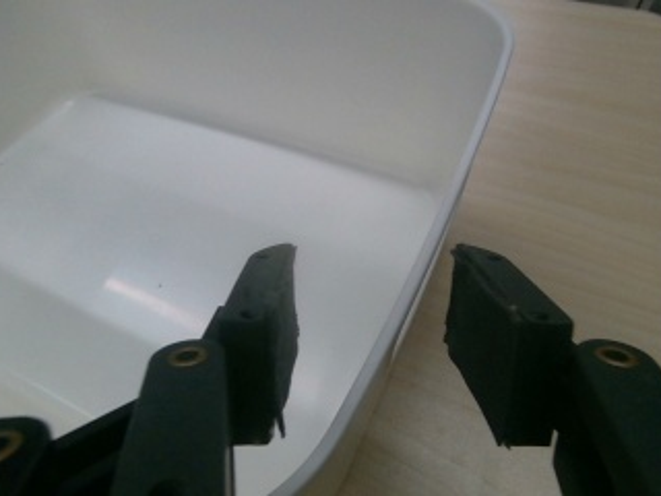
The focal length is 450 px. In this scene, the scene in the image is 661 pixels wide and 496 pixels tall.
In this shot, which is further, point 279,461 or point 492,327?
point 279,461

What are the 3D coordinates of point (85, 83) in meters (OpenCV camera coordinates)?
(-0.163, -0.110, 0.298)

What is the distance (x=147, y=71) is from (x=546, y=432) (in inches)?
11.36

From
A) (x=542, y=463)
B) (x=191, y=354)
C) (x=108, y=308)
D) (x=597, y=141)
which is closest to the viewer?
(x=191, y=354)

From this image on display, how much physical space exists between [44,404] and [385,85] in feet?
0.66

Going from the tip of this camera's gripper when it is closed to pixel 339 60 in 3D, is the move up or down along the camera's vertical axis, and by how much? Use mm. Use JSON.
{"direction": "up", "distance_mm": 95}

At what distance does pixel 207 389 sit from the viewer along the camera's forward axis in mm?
61

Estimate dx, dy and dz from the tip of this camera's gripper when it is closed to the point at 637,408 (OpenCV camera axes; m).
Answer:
(0.031, 0.014, -0.054)

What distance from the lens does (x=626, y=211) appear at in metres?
0.22

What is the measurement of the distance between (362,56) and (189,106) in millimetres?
126

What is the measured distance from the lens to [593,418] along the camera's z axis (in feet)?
0.20

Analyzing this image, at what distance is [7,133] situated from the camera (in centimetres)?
26.6

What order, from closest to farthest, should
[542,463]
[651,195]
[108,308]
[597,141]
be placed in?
[542,463]
[108,308]
[651,195]
[597,141]

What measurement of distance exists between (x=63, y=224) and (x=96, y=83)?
0.377 feet

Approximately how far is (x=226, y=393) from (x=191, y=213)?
0.630 feet

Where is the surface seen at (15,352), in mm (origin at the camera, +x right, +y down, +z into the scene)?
(-139, 46, 197)

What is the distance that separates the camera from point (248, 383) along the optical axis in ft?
0.25

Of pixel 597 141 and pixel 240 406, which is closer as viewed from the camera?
pixel 240 406

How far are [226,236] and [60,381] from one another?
0.10 m

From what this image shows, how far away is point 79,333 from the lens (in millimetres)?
201

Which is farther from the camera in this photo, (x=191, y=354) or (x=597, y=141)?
(x=597, y=141)

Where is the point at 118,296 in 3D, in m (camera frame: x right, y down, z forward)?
(-0.100, 0.023, 0.211)

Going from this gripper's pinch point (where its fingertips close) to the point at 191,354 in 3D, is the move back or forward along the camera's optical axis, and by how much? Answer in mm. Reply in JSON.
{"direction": "back", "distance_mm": 43}

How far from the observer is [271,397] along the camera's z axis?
76 mm

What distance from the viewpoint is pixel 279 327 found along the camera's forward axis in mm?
79

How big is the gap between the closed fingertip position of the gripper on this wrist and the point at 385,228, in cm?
11.7

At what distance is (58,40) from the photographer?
272 millimetres
